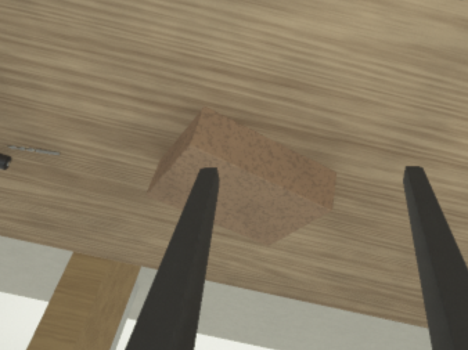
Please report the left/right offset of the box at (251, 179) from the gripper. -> Just about 4.1 centimetres to the left.
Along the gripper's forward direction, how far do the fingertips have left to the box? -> About 11.9 centimetres, forward only.
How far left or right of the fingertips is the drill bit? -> 24.9 centimetres to the left, approximately.
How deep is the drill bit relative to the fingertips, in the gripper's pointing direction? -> It's 19.1 centimetres.
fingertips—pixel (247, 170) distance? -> The fingertips are 18.0 centimetres from pixel (247, 170).
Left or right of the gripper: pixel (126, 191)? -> Hmm, left.
